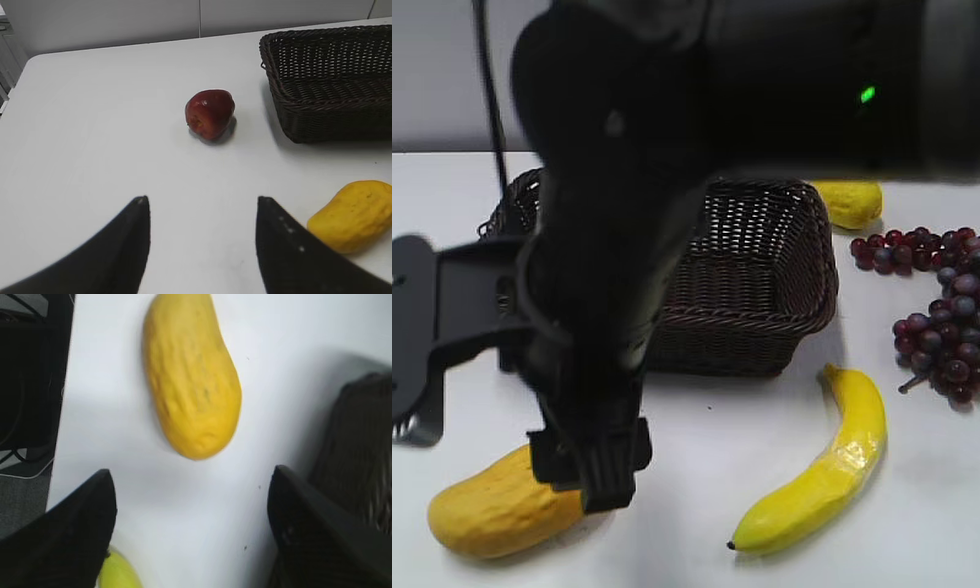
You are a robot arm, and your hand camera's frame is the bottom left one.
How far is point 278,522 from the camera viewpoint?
11.4cm

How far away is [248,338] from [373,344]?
0.350 feet

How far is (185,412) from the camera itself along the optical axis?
178 mm

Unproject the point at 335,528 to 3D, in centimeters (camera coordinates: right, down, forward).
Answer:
(3.6, 2.5, 7.8)

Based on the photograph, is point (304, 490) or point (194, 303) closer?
point (304, 490)

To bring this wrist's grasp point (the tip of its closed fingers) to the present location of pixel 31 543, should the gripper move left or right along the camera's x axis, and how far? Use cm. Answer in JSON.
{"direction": "left", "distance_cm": 3.7}

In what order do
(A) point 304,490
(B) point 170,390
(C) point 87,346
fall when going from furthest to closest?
(C) point 87,346 → (B) point 170,390 → (A) point 304,490

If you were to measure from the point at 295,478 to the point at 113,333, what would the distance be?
0.556ft

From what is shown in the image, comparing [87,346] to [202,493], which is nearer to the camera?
[87,346]

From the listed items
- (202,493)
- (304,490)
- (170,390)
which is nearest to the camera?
(304,490)

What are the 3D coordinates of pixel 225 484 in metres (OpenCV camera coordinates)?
(0.023, 0.045, 0.251)

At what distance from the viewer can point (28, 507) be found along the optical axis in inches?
42.97

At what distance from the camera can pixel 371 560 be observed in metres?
0.063

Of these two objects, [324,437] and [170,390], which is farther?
[324,437]

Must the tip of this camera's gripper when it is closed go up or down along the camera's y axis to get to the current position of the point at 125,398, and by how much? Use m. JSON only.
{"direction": "up", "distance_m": 0.049}

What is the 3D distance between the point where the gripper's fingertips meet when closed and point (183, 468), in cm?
12.3

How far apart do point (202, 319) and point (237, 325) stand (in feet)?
0.191

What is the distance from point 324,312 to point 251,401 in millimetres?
92

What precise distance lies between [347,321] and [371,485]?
5.45 inches

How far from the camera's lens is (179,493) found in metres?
0.246

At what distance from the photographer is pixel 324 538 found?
0.263 feet

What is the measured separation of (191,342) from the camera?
181 millimetres

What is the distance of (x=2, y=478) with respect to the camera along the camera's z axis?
106.0cm

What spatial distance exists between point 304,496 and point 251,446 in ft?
0.513

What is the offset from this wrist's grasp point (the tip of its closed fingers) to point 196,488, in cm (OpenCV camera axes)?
(0.0, 2.3, 12.7)

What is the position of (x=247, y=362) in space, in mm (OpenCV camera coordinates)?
(40, -53, 240)

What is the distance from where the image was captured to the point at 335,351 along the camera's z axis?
24.9cm
